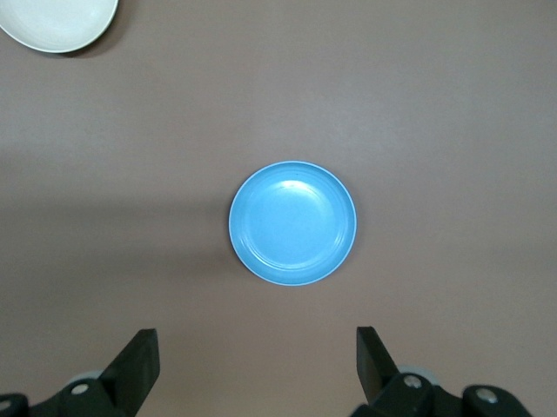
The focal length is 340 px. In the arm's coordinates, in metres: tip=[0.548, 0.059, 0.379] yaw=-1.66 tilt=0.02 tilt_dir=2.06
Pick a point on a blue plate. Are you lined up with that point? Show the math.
Blue plate: pixel (292, 212)
Spot straight below the gripper: (275, 217)
Offset right in the picture ≈ 0.027 m
Offset up in the picture ≈ 0.007 m
Picture right, in the arm's axes = (cos(yaw), sin(yaw)) = (cos(-1.66), sin(-1.66)) = (-0.089, -0.996)
Picture up, in the arm's axes = (-sin(yaw), cos(yaw)) = (0.996, -0.089)
Move = offset right * picture right + offset up * picture up = 0.027 * (-0.089, -0.996) + 0.007 * (0.996, -0.089) = (0.005, -0.028) m
Target = tip + move = (0.548, 0.059) + (0.005, -0.028) = (0.553, 0.031) m
Length of the move = sqrt(0.005^2 + (-0.028)^2) = 0.028 m
Lined up (within 0.02 m)? 0.028 >= 0.02, so no
